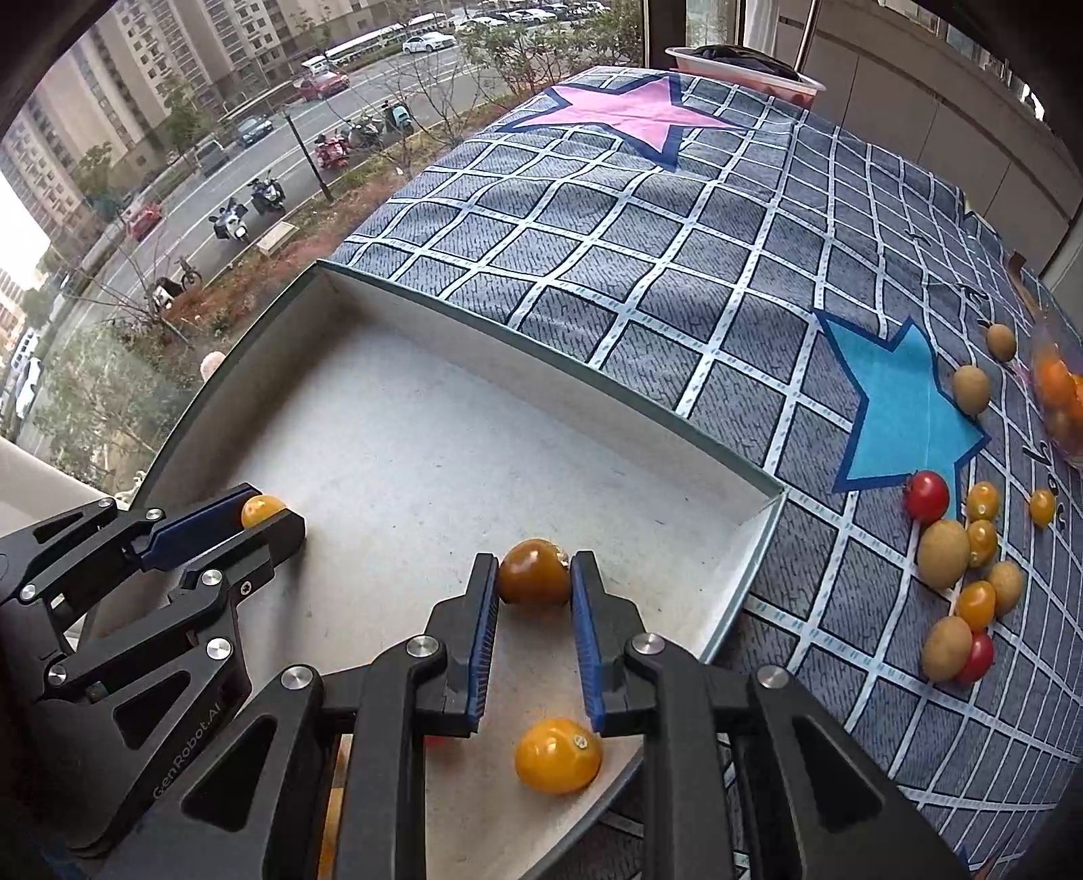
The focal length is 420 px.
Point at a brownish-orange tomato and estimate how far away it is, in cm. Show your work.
Pixel: (533, 573)
Edge pixels: (498, 572), (568, 572)
Size in the image = 568 − 498 = 70 px
Physical size ≈ 2.0 cm
Distance from the camera = focal length × physical size ÷ size in the image = 420 × 2.0 ÷ 70 = 12.0 cm
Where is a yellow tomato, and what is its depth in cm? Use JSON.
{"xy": [557, 755], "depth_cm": 9.2}
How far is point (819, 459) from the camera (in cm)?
13.4
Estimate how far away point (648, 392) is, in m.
0.15
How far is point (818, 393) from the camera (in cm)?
14.5
